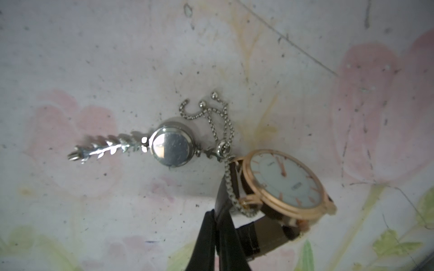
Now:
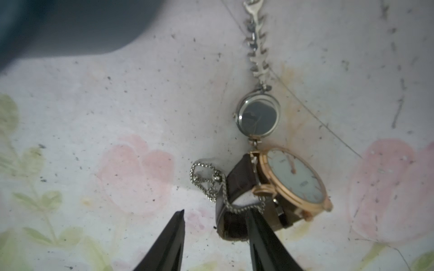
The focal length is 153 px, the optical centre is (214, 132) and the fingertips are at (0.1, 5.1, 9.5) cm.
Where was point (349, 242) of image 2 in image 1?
[344, 189]
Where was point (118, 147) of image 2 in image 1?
[41, 110]
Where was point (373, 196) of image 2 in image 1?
[361, 125]
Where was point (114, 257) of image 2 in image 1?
[80, 255]
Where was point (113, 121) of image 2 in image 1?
[24, 74]
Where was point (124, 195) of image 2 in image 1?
[69, 173]
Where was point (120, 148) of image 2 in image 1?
[44, 111]
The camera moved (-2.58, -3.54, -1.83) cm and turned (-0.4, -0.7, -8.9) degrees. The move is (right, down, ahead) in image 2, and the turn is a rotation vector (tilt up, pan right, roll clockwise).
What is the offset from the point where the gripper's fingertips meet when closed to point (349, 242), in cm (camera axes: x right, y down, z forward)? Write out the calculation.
Same point in image 1: (344, 189)
Lens distortion: small, but non-square pixels can throw off triangulation
Depth ~ 13.3 cm
Right of the camera ~ 11.8 cm
Down from the camera ~ 9.0 cm
Offset = (right, down, depth) - fingertips = (11.8, 9.0, 13.3) - (0.1, 5.1, 9.5) = (11.7, 3.9, 3.8) cm
Would the fingertips close on that exact spot? no
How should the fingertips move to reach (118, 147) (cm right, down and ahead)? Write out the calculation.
Same point in image 1: (41, 110)
Lens distortion: small
Without the rotation = (41, 110) rotated by (0.4, 0.7, 8.9) degrees = (50, 83)
Disparity in x = 50 - 118 = -68 px
Pixels from centre = 50 - 214 = -164 px
Depth = (focal length * move right - pixels from centre * move ahead) / disparity = (153 * (-2.58) - (-164) * (-1.83)) / (-68) = (-394.74 - 300.12) / (-68) = -694.86 / (-68) = 10.2 cm
Right of the camera = (x - centre x) * depth / focal length = (118 - 214) * 10.2 / 153 = -6.4 cm
Down from the camera = (y - centre y) * depth / focal length = (147 - 132) * 10.2 / 153 = 1.0 cm
Offset = (right, down, depth) - fingertips = (-6.4, 1.0, 10.2) - (0.1, 5.1, 9.5) = (-6.5, -4.1, 0.7) cm
Would the fingertips close on that exact spot? no
